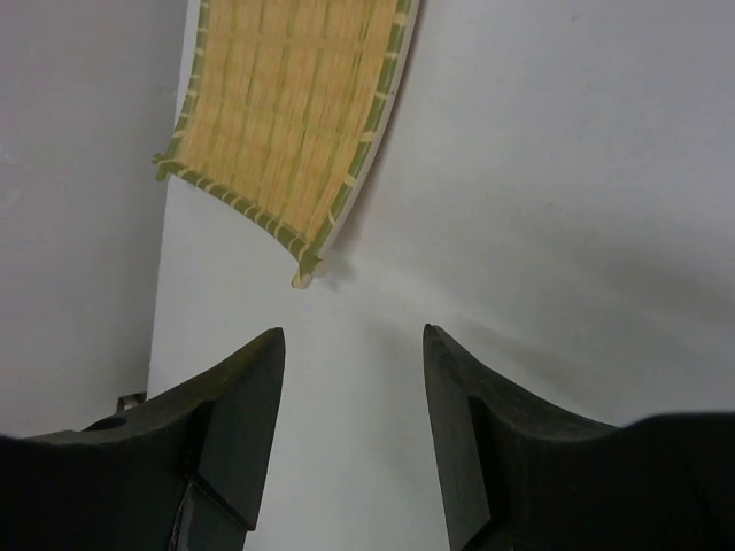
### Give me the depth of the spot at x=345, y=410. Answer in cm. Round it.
Approx. 24 cm.

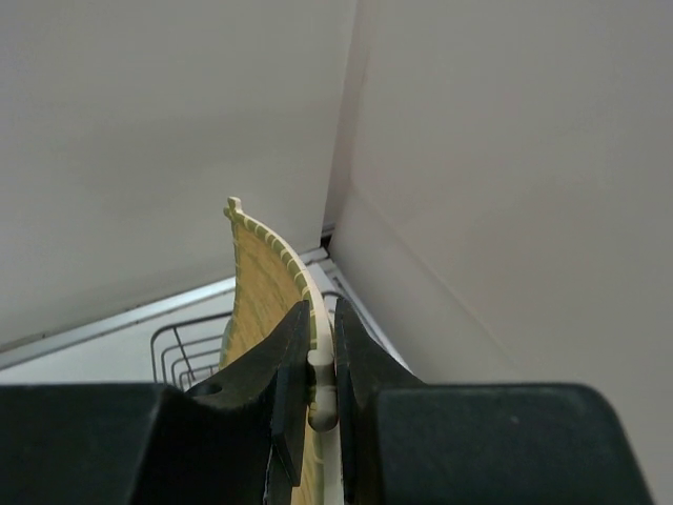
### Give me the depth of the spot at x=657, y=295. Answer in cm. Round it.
Approx. 33 cm.

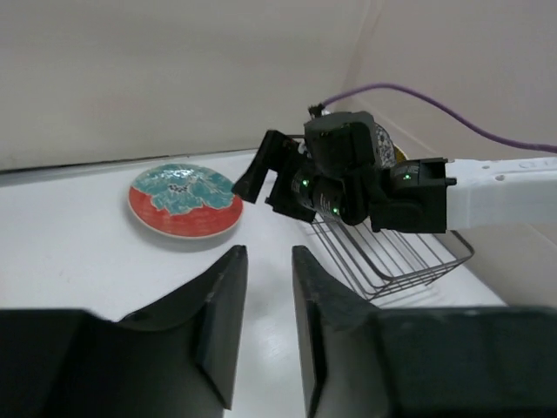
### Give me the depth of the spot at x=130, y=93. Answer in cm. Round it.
Approx. 65 cm.

